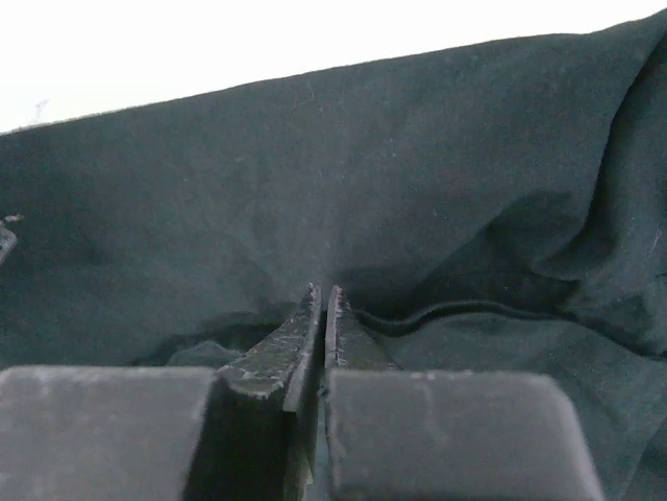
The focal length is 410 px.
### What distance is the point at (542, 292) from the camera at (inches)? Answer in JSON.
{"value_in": 6.7}

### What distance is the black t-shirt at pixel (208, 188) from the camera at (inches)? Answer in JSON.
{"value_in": 6.9}

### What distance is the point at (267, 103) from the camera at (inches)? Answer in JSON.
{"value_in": 6.4}

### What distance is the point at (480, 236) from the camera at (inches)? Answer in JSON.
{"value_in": 6.4}

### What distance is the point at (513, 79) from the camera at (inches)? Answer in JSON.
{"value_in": 5.6}

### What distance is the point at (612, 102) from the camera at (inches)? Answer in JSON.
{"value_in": 5.6}

